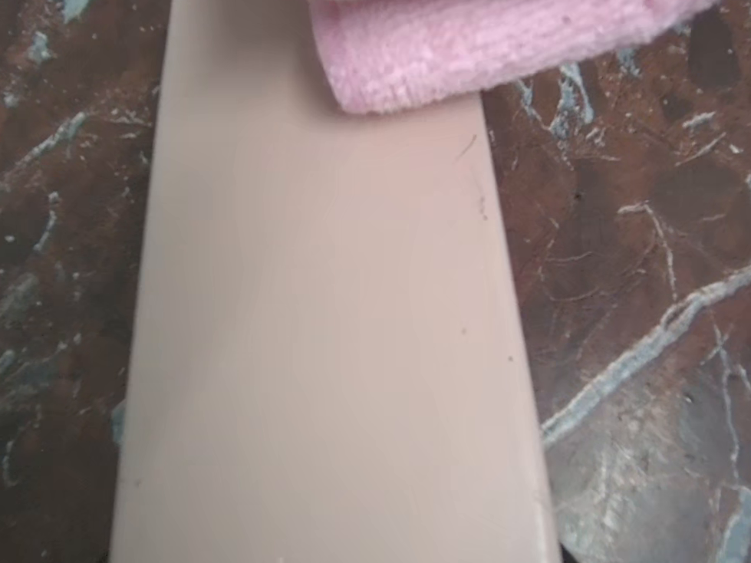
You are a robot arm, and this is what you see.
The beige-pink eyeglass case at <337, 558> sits 26 millimetres from the gripper's fingertips.
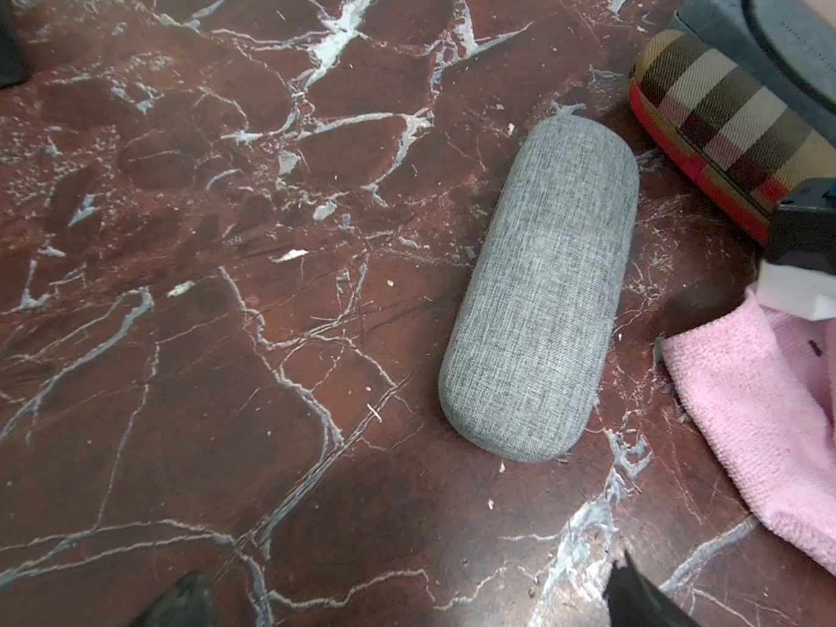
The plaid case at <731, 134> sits 253 millimetres from the gripper's fingertips.
